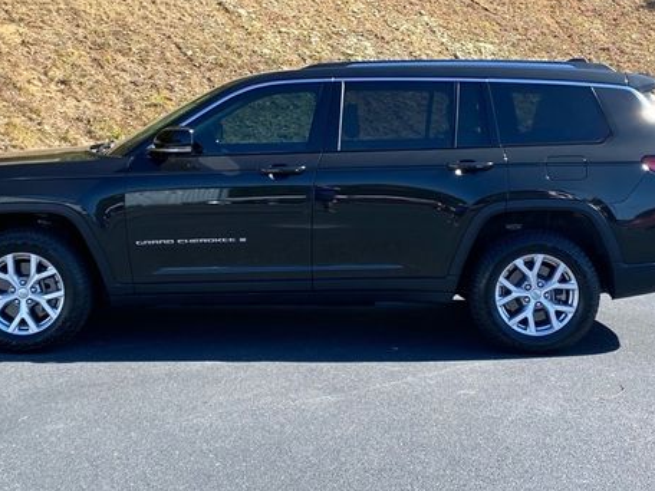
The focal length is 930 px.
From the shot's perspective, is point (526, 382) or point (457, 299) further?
point (457, 299)

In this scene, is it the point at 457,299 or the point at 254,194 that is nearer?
the point at 254,194

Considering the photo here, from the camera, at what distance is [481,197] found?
602 centimetres

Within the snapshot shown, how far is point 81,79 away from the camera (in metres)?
18.7

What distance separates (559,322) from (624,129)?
4.39ft

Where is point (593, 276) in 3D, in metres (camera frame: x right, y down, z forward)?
(1.74, 0.20, 6.11)

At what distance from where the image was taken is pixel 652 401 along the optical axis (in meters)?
5.28

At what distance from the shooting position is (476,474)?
14.0ft

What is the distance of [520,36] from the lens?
24.9 meters

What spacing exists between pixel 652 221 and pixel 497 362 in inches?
54.3

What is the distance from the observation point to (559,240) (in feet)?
20.2

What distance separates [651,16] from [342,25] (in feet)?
32.2

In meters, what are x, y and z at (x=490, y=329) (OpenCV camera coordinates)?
(1.07, 0.55, 6.14)

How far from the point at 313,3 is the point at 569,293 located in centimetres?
1936

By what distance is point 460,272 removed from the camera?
615 centimetres

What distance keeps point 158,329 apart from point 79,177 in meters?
1.35

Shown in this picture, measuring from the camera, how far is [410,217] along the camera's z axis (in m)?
6.01

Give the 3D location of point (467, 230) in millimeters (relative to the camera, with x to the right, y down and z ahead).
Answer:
(906, -98, 6041)

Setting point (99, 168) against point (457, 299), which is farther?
point (457, 299)

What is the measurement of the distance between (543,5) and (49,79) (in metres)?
15.0

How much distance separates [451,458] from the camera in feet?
14.6
